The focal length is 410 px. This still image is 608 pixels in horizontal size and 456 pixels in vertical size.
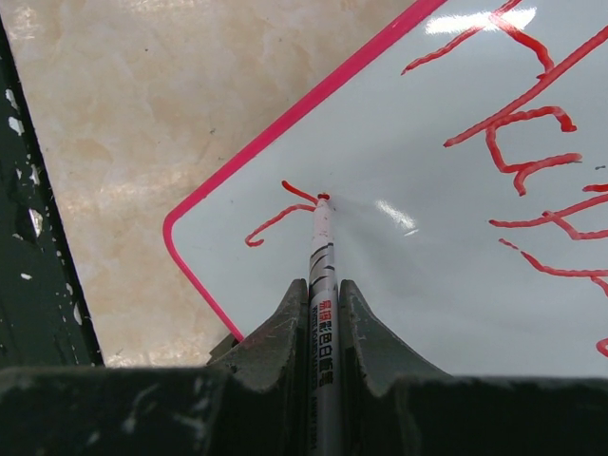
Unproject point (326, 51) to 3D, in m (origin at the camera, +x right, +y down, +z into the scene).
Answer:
(0.016, -0.124, 0.289)

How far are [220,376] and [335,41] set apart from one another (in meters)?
0.294

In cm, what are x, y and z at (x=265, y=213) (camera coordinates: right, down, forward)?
(-1.9, -0.7, 20.9)

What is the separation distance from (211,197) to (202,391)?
194 millimetres

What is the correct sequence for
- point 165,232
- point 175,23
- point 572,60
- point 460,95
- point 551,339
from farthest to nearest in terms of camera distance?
point 175,23 > point 165,232 > point 551,339 > point 460,95 > point 572,60

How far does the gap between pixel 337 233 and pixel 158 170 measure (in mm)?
150

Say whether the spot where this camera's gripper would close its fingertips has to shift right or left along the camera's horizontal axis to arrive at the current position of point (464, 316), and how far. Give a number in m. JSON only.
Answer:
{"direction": "right", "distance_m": 0.063}

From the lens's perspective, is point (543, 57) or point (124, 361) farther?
point (124, 361)

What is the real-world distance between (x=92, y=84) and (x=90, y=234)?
3.81 inches

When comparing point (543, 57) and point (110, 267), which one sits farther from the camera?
point (110, 267)

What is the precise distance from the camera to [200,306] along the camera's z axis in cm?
29.5

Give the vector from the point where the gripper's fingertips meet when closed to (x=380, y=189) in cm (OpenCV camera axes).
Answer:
(2.3, -3.8, 2.2)

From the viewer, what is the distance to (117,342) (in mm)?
290

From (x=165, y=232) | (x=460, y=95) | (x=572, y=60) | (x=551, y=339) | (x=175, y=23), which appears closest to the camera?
(x=572, y=60)

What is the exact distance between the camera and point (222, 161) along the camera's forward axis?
0.942 ft

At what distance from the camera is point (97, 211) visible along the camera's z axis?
0.282 metres

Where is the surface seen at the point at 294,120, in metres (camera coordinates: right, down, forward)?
(-0.003, -0.045, 0.174)

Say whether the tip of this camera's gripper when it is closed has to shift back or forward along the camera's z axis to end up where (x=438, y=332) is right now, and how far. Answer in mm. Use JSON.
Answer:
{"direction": "forward", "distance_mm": 44}

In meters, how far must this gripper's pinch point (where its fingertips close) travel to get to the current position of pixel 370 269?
0.051

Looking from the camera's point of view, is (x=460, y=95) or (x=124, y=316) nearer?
(x=460, y=95)

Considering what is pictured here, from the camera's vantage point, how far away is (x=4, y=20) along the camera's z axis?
0.870 ft

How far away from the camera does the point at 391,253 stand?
0.183 metres

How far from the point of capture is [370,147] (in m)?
0.164

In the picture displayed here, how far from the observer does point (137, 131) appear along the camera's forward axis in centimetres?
28.0

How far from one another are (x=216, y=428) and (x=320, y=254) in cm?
12.0

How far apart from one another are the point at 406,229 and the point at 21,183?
0.245 meters

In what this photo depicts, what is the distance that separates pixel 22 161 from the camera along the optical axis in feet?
0.894
